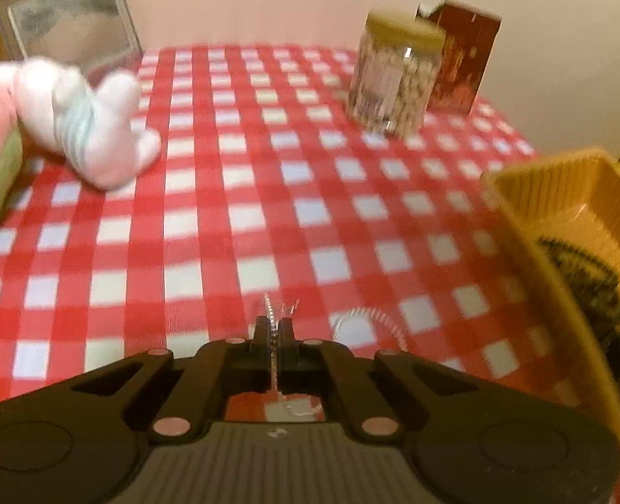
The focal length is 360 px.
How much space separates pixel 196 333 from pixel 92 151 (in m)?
0.156

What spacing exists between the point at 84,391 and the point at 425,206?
316 mm

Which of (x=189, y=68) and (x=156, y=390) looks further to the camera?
(x=189, y=68)

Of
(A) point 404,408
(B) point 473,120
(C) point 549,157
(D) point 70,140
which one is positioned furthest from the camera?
(B) point 473,120

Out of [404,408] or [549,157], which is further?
[549,157]

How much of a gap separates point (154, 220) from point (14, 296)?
0.131 metres

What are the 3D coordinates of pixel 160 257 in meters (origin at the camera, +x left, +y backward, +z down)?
(0.108, -0.243, 0.004)

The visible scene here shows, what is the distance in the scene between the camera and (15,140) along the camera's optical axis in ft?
0.689

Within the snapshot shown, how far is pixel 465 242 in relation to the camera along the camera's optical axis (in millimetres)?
303

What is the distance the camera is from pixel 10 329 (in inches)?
6.96

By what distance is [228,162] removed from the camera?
0.324 meters

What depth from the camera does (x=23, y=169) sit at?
27.6 cm

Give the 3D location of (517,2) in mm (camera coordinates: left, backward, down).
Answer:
(-490, -547, -548)

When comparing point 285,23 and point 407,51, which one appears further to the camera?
point 285,23

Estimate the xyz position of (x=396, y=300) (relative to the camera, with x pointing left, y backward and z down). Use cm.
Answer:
(-6.3, -25.3, 3.5)

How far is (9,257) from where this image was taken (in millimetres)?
211

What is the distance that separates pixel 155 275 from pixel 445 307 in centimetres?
21.4

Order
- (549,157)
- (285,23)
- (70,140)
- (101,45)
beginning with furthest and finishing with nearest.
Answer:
(285,23)
(101,45)
(549,157)
(70,140)

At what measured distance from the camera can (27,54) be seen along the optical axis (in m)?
0.282

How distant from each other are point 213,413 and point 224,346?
0.032 m

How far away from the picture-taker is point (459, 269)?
28.1 centimetres

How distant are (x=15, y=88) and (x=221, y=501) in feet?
1.091

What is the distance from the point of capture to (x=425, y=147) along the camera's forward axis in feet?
1.303
